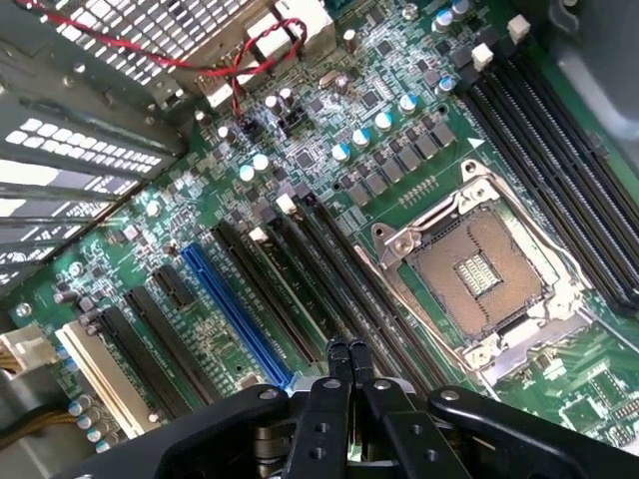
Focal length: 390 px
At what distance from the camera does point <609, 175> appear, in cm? 19.2
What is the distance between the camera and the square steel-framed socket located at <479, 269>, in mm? 203
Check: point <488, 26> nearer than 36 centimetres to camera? yes
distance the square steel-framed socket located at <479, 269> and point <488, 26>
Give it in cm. 12.3
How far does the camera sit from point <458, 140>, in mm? 200
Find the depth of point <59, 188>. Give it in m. 0.168
